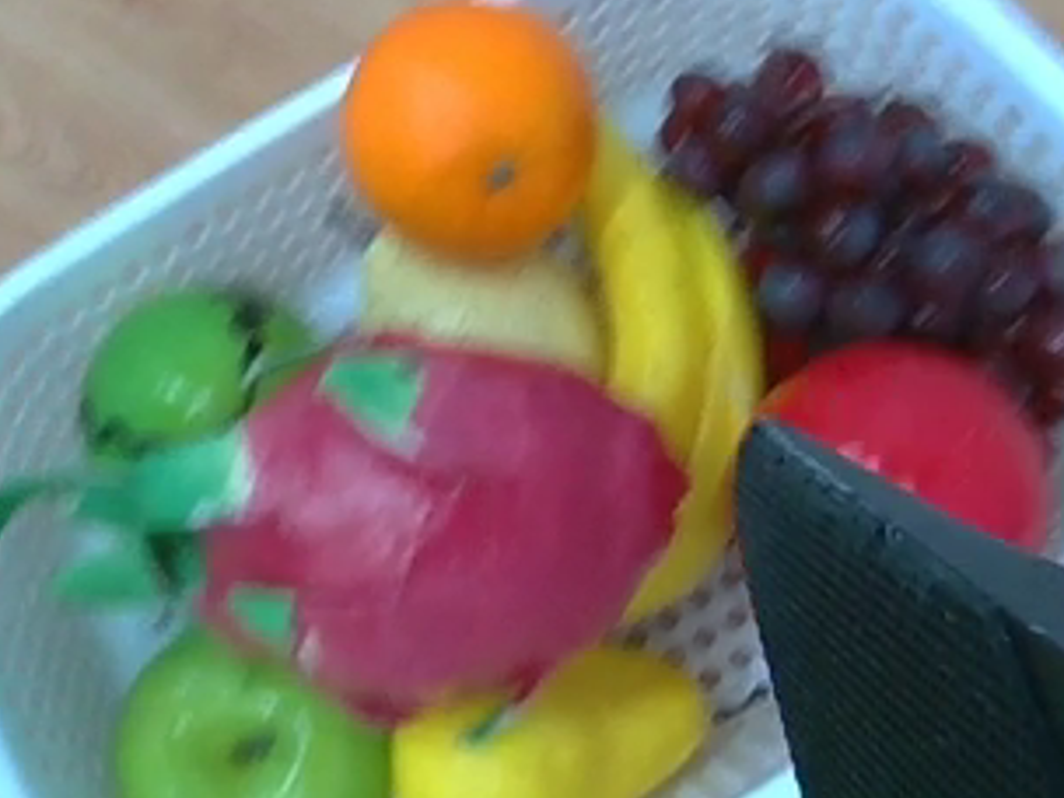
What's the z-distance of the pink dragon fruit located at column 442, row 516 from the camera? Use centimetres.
Roughly 29.9cm.
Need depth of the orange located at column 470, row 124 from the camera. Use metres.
It's about 0.364m away.
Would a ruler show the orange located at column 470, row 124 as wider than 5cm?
yes
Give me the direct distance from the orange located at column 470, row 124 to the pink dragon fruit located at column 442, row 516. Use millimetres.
About 115mm.
